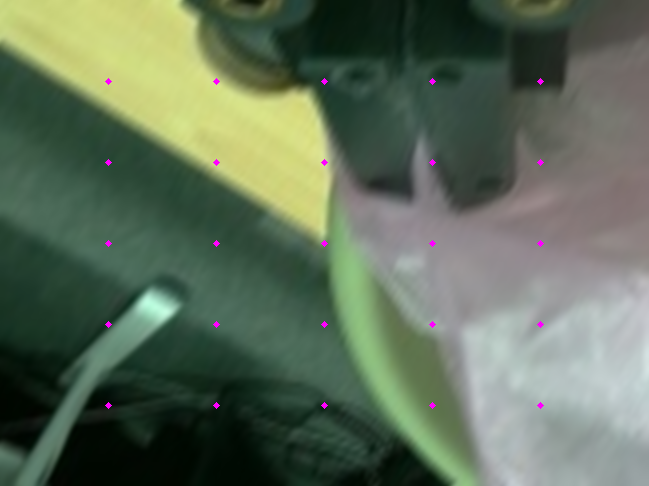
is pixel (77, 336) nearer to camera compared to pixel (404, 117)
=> no
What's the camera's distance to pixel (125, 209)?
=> 5.3 ft
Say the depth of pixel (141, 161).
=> 5.0 ft
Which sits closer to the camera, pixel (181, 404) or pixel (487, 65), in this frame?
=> pixel (487, 65)
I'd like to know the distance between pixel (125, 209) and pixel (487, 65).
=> 5.2 ft
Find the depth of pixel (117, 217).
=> 5.4 ft
